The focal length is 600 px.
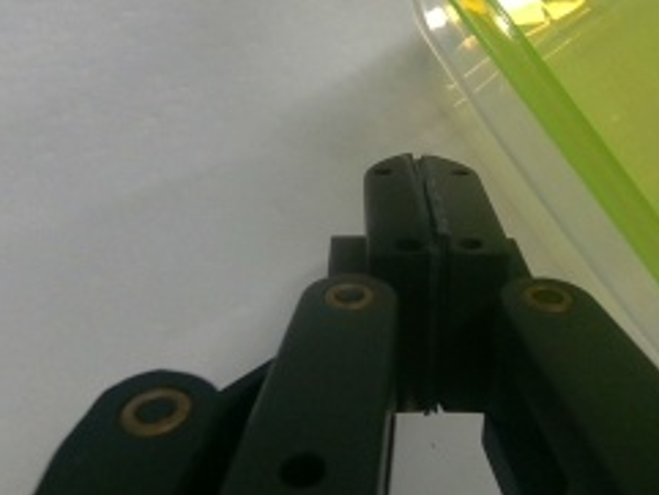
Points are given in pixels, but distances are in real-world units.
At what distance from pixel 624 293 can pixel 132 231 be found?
11.7 cm

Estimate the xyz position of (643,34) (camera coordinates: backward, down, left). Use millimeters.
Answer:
(-146, -56, -82)

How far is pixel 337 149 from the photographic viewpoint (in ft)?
0.428

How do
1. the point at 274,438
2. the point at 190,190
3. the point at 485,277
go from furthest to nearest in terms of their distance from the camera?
the point at 190,190 > the point at 485,277 > the point at 274,438

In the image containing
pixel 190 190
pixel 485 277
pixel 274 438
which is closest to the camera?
pixel 274 438

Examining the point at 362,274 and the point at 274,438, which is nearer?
the point at 274,438

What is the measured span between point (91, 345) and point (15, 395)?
15 millimetres

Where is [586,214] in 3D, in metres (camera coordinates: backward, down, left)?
(-0.141, -0.008, -0.063)

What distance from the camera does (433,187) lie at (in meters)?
0.100

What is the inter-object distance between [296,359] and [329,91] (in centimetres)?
8.1

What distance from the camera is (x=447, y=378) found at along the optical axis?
0.281 feet

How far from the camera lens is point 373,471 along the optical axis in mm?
52

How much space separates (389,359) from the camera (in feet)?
0.215

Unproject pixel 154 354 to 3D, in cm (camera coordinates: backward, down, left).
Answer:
(-12.0, 2.1, 3.4)

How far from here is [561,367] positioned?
0.206 ft

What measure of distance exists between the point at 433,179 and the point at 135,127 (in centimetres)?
6.4

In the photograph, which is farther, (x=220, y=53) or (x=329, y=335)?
(x=220, y=53)

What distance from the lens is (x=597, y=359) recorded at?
64mm

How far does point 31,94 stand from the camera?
0.406 feet

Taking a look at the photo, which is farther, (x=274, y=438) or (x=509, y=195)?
(x=509, y=195)

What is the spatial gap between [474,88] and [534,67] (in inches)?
0.61

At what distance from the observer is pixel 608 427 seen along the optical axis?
5.4 centimetres
